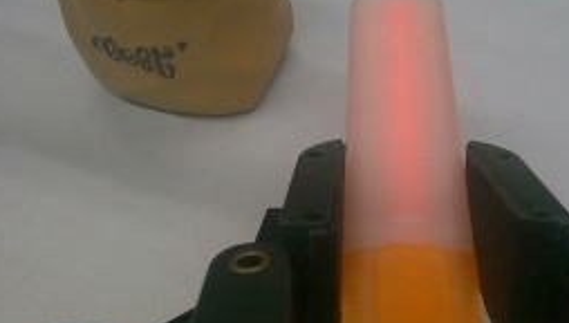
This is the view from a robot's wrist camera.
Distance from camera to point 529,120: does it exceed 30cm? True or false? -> false
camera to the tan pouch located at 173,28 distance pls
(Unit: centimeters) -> Approximately 16.4cm.
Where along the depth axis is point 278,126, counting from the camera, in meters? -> Point 278,126 sits about 0.195m away.
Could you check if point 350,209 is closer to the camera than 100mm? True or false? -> true
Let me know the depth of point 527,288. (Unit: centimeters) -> Point 527,288 sits about 6.8cm away.
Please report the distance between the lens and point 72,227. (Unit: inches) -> It's roughly 6.9in from the lens.
